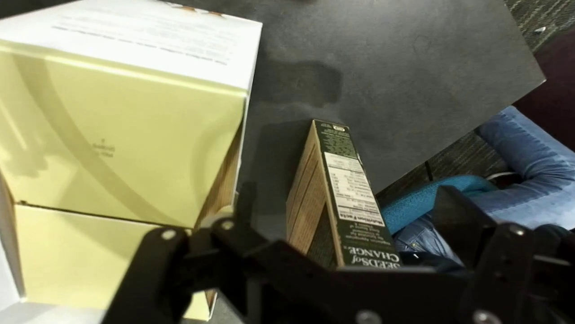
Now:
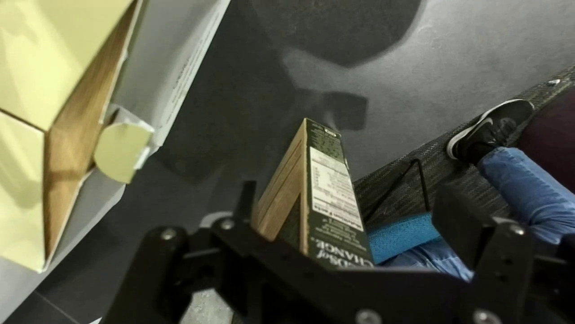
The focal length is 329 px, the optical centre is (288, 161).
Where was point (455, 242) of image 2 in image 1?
on the gripper
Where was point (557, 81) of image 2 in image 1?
[543, 28]
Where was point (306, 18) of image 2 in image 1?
[290, 95]
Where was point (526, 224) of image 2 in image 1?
[521, 180]
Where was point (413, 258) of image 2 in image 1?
[421, 225]
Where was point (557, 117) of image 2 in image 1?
[545, 66]
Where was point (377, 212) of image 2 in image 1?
hidden
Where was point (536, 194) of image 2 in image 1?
[528, 150]
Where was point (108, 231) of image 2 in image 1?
hidden
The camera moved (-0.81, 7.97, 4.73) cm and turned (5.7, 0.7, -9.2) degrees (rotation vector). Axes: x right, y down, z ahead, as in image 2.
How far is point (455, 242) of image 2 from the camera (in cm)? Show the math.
In image 1: it moves with the camera, so can't triangulate
Depth ≈ 14.1 cm
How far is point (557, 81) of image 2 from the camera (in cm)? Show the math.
In image 1: (543, 28)
Lens distortion: small
Corrected for the turn = (543, 28) rotated by (-5.7, -0.7, 9.2) degrees = (544, 106)
Disparity in y = 106 - 81 = 25 px
Pixels from centre = 106 - 161 = -55 px
Depth = (focal length · move down - pixels from centre · move ahead) / disparity = (329 · 7.97 - (-55) · 4.73) / 25 = (2622.13 - (-260.15)) / 25 = 2882.28 / 25 = 115.3 cm
